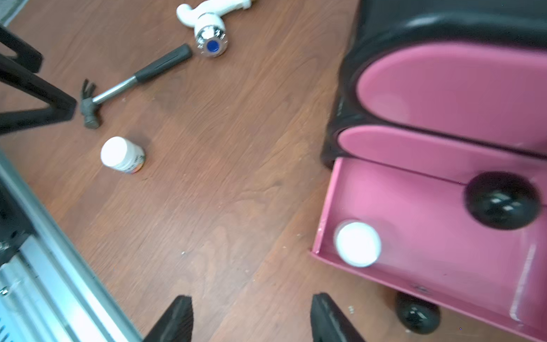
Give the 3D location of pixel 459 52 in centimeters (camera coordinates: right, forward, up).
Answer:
(5.9, 8.1, 3.5)

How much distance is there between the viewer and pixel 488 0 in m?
0.075

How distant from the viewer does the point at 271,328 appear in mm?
223

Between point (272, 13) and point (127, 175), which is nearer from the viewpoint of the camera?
point (127, 175)

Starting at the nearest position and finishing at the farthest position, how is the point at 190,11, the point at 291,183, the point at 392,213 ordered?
the point at 392,213 < the point at 291,183 < the point at 190,11

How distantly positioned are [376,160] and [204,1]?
0.934ft

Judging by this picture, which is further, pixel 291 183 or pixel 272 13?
pixel 272 13

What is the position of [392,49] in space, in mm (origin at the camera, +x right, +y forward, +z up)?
(42, 88, 40)

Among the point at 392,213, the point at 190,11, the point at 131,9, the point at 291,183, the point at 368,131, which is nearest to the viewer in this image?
the point at 368,131

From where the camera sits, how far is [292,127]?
269 millimetres

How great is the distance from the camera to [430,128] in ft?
0.402

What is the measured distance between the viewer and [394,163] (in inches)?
6.91

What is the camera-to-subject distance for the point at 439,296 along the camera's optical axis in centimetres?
19.3

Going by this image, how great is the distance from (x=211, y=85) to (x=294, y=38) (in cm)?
11.6

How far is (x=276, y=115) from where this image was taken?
27.5 cm

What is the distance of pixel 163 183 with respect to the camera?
27.3cm

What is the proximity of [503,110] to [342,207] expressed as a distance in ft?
0.462

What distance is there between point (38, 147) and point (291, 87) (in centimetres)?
35.7

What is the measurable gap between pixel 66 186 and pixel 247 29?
0.304 m

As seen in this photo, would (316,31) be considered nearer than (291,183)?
No

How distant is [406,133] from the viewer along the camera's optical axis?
0.434 ft

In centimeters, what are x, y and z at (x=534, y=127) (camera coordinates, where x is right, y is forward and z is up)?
(10.3, 10.2, 1.6)

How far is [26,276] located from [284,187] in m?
0.330
